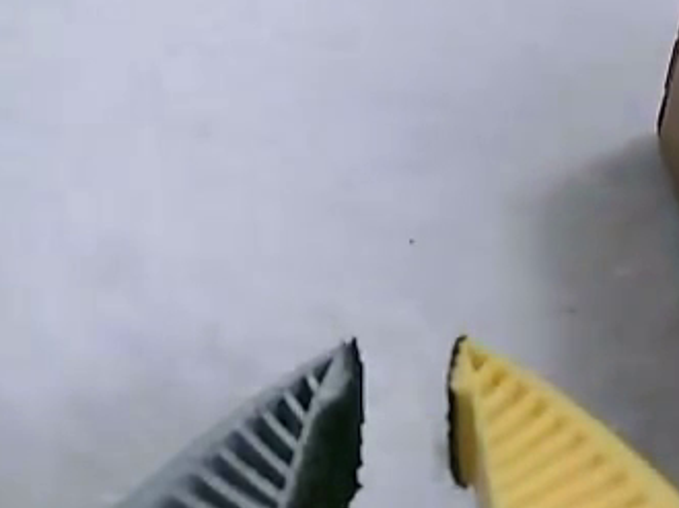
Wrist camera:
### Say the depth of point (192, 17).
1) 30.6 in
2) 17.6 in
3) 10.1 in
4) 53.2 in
3)

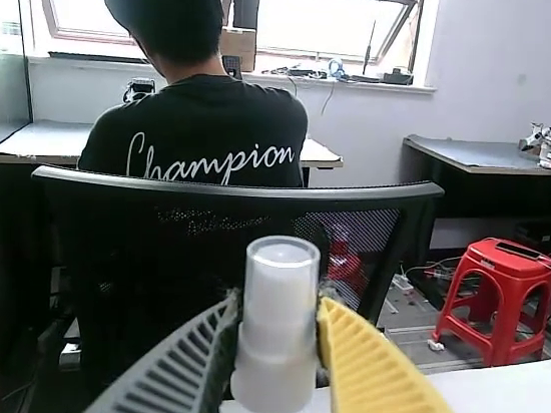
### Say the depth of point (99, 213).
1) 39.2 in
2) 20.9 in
2)

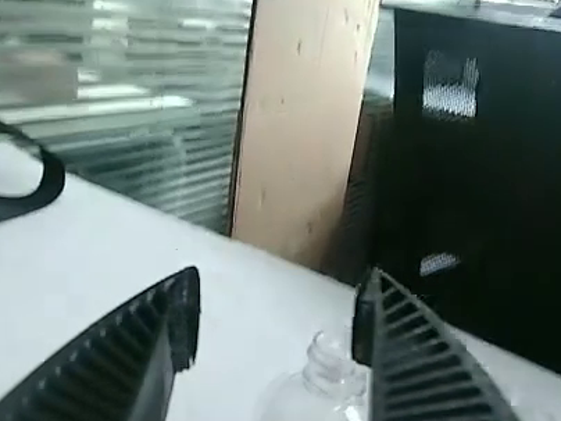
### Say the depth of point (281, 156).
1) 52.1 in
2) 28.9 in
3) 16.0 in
1)

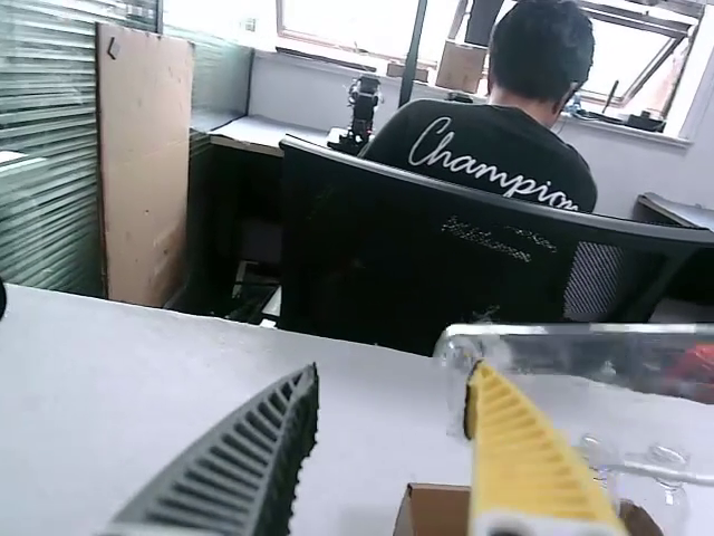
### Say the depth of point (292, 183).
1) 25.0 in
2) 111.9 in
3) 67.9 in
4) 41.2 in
1)

